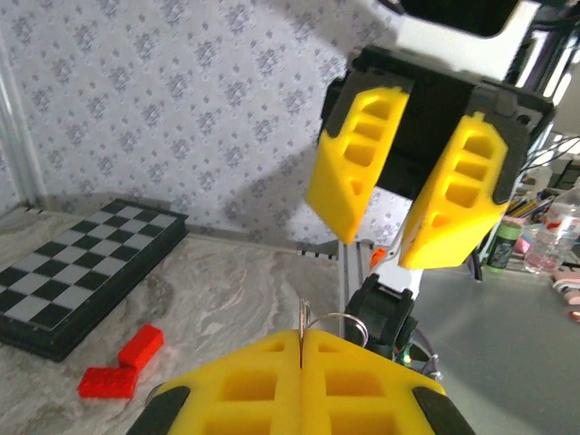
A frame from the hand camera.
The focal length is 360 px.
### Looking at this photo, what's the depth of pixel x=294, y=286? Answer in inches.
Estimated at 26.3in.

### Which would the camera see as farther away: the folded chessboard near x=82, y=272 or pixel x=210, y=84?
Pixel x=210, y=84 is further away.

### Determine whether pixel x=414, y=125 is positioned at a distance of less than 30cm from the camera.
yes

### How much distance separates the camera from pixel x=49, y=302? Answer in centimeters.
The camera is 51.6cm from pixel x=49, y=302.

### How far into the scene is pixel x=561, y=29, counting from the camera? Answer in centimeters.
Roughly 55.4cm.

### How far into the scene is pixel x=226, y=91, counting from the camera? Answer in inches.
Roughly 27.0in from the viewpoint.

